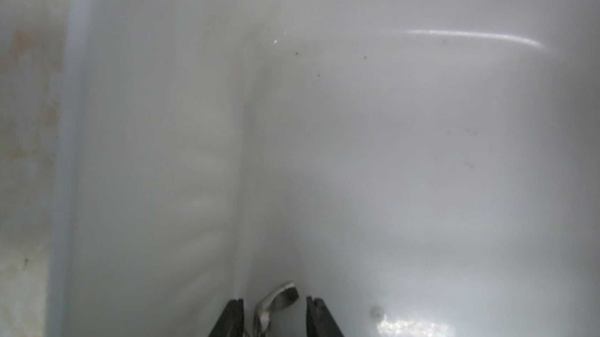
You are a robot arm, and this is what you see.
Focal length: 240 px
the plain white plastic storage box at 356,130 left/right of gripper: Right
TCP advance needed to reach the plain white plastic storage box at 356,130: 0.033 m
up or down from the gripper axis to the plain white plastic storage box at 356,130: Up
